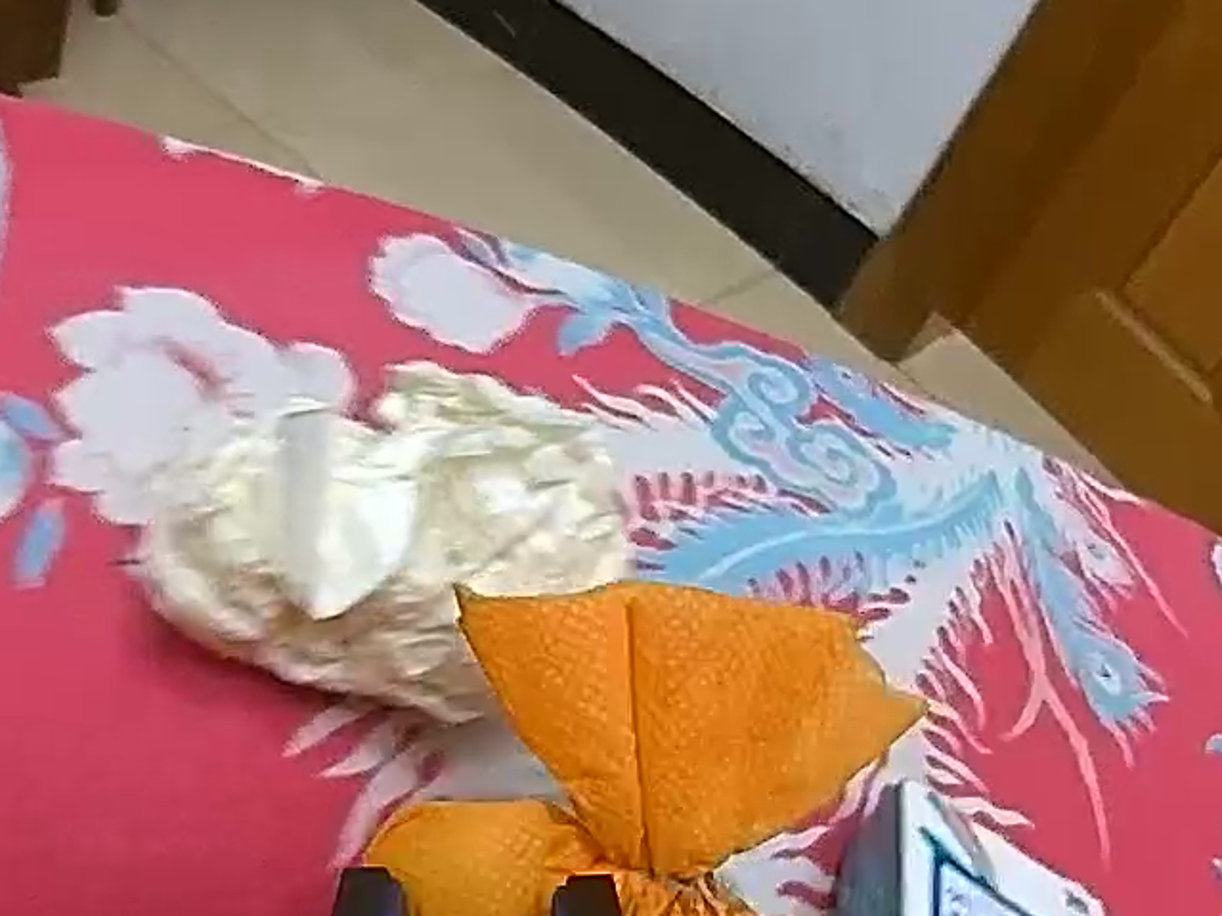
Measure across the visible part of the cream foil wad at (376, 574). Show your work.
True size ≈ 4.9 cm
Endpoints: (331, 690), (457, 374)
Size in the image = √((457 - 331)² + (690 - 374)²) = 340 px
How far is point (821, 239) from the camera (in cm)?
141.3
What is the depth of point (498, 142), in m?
1.44
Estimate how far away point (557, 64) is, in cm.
154.3
